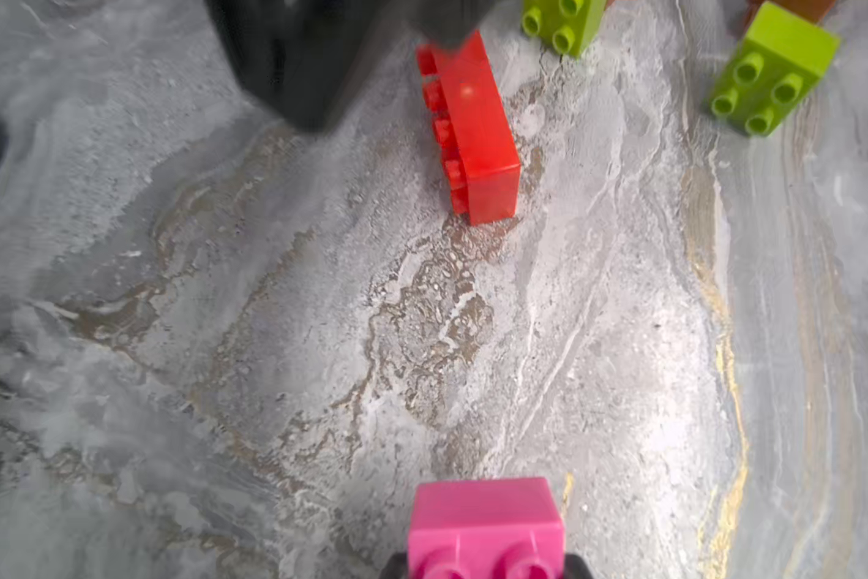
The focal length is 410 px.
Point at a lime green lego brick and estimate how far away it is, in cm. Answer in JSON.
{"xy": [783, 57], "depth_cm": 15.5}
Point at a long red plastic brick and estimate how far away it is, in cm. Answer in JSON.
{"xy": [472, 133], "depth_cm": 14.3}
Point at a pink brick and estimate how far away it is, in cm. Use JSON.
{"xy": [485, 544], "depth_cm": 8.2}
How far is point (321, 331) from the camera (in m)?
0.16
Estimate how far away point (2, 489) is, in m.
0.14
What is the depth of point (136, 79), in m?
0.18
